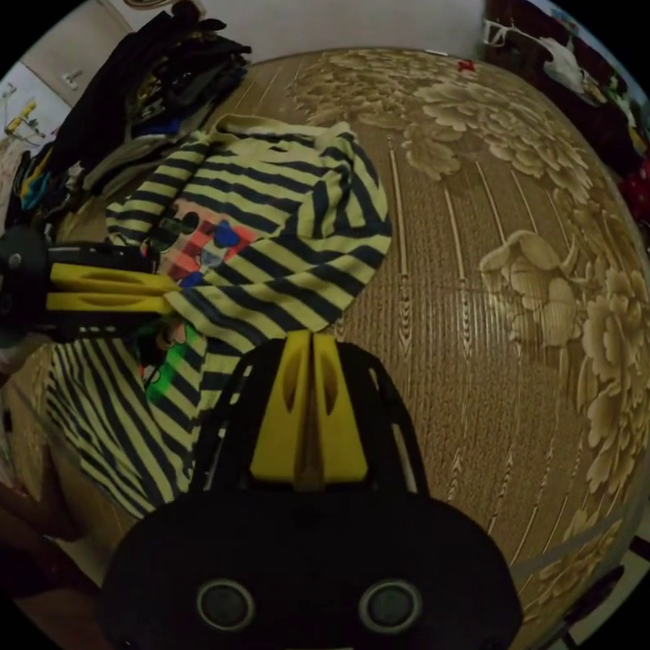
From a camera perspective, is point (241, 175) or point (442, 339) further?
point (241, 175)

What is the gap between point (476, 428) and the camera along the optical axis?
222 mm

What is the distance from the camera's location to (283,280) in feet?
0.898

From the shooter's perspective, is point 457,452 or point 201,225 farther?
point 201,225

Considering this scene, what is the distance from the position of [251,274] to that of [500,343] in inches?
13.13

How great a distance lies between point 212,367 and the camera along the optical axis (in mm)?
284

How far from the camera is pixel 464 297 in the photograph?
25.9 centimetres

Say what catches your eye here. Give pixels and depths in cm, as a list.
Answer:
- striped cloth (288,215): 31.6 cm

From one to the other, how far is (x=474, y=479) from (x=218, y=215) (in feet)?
1.745

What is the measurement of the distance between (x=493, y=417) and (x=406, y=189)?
0.329 metres

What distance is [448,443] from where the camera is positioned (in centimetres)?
22.3

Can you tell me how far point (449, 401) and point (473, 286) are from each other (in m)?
0.146

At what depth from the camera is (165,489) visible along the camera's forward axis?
262mm

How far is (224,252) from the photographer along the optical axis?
12.56 inches

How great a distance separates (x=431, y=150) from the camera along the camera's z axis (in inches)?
12.56

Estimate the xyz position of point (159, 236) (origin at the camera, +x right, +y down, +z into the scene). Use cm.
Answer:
(-30.7, -17.3, 35.0)

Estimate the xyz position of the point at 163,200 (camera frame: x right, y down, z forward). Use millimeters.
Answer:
(-309, -251, 347)
